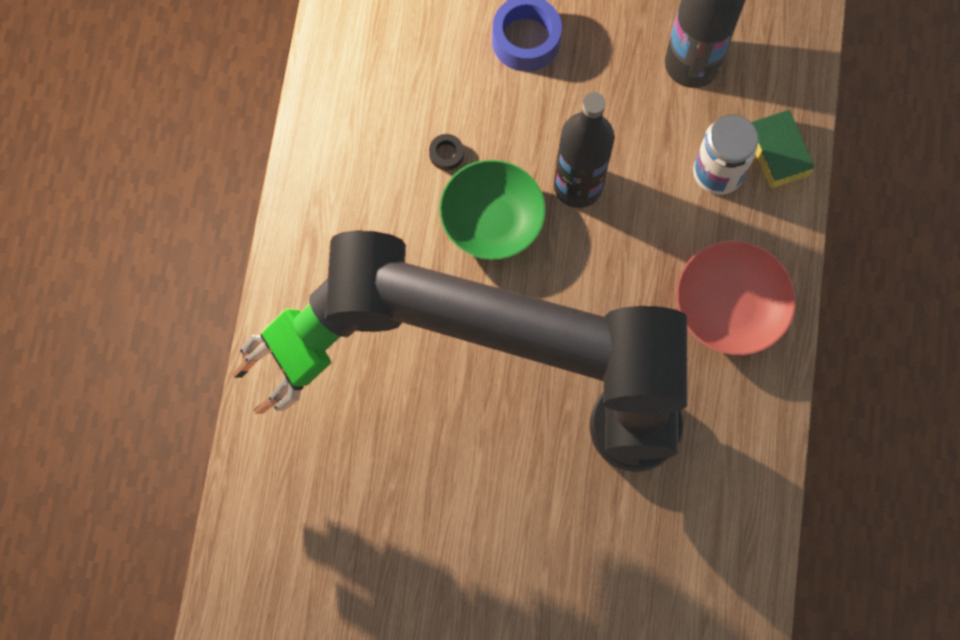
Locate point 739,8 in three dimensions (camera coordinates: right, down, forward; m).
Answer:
(0.364, -0.437, 2.107)

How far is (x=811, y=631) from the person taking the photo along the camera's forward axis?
2987 millimetres

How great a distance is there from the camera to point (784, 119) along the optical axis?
7.463 feet

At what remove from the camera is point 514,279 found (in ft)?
7.348

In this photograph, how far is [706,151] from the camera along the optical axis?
2.175 metres

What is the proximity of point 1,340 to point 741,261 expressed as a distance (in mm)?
1664

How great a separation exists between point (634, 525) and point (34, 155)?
175.2 centimetres

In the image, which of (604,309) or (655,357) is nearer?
(655,357)

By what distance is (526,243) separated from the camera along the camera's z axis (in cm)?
221.7

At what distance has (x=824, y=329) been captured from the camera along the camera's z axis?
3159 millimetres

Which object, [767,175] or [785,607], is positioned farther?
[767,175]

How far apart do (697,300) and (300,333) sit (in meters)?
0.611

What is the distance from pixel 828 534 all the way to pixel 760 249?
1.030 meters

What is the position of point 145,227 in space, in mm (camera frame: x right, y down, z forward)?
(-715, -198, 3210)

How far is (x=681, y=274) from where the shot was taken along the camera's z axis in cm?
220.0

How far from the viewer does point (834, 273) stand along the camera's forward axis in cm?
319.4

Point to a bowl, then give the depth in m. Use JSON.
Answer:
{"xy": [492, 209], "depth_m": 2.266}

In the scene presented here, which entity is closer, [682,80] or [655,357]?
[655,357]
